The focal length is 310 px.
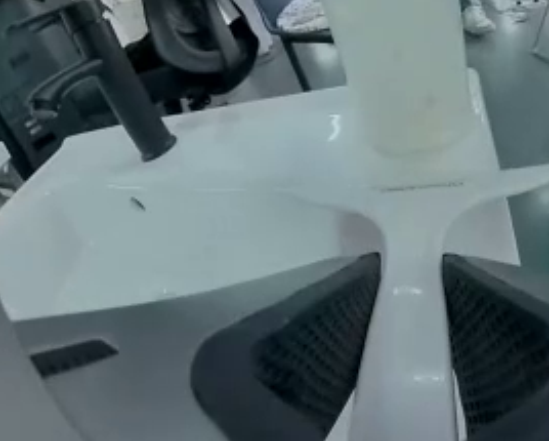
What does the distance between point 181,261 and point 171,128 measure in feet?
0.520

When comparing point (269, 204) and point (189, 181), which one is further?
point (189, 181)

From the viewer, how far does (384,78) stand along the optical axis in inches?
6.16

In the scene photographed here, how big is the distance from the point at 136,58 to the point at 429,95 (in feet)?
3.357

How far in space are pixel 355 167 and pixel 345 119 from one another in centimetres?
7.8

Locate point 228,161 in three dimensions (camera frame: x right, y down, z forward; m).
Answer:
(-0.041, -0.049, 0.284)

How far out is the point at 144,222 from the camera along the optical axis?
0.377m

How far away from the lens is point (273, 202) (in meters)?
0.227

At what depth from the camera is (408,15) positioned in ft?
0.402

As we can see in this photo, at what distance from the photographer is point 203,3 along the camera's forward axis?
803 mm

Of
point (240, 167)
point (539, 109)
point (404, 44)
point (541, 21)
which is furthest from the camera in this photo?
point (541, 21)

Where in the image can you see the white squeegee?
(425, 195)

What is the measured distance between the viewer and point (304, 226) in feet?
0.740

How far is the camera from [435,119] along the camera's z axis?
162mm

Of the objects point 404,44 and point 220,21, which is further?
point 220,21

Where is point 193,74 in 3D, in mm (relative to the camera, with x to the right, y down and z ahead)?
(-251, -385, 863)

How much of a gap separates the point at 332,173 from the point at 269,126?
0.126 metres

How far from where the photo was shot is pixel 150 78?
35.10 inches
